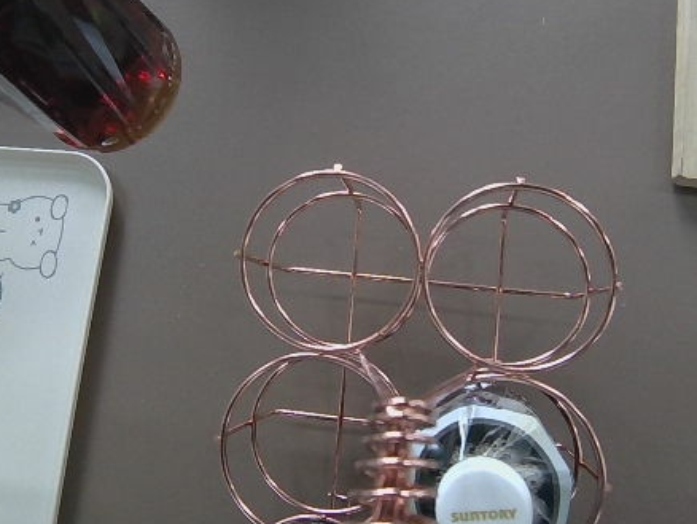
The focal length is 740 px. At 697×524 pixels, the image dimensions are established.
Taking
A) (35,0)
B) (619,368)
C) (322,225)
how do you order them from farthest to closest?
(322,225) > (619,368) > (35,0)

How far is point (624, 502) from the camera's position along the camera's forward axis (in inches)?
17.68

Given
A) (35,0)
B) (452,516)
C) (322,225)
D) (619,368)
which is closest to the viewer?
(35,0)

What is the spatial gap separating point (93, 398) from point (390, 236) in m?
0.224

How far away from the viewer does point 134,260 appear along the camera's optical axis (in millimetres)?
503

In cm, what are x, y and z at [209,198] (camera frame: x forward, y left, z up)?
(50.9, 9.7, 4.4)

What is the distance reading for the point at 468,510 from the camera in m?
0.284

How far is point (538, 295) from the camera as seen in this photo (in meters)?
0.478

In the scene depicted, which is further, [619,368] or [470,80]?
[470,80]

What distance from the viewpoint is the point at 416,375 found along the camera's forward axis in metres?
0.473

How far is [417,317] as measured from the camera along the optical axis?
1.579 ft

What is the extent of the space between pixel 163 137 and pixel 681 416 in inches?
15.15

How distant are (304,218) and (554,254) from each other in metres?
0.165

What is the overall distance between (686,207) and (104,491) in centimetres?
41.5

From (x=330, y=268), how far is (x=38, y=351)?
203mm

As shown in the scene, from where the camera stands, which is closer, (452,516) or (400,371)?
(452,516)

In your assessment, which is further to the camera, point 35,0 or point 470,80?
point 470,80

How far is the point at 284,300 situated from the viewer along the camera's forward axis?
490 millimetres

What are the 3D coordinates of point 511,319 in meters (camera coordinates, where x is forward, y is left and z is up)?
(0.477, -0.104, -0.036)

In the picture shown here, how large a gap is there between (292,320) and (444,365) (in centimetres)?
10.2

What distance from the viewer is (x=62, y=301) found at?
49.9 cm

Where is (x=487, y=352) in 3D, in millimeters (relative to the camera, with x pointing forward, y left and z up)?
(473, -88, -57)

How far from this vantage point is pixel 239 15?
21.20 inches
